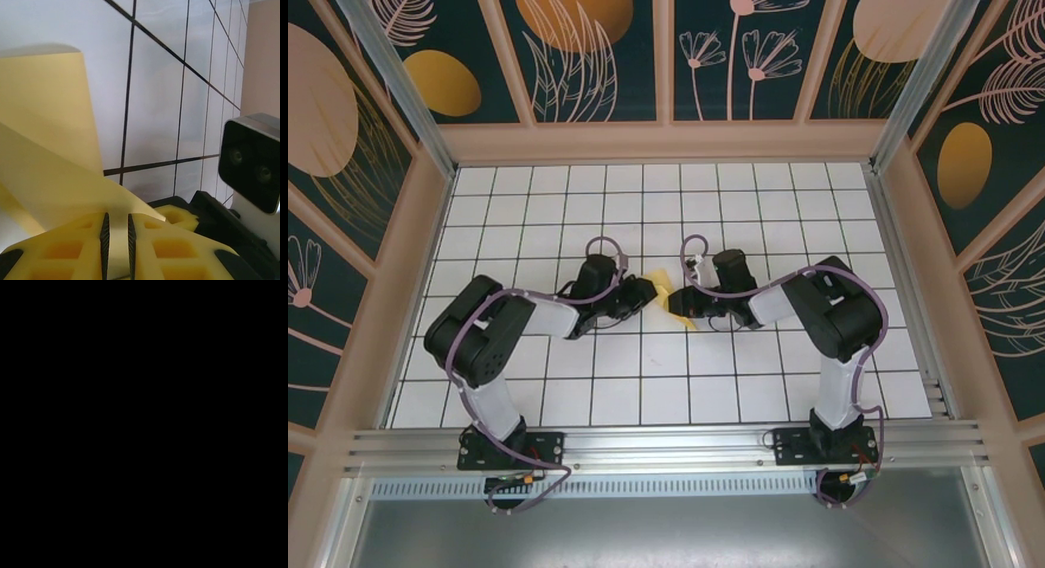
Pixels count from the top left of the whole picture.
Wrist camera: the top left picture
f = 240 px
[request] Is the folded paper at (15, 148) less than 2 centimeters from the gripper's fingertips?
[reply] no
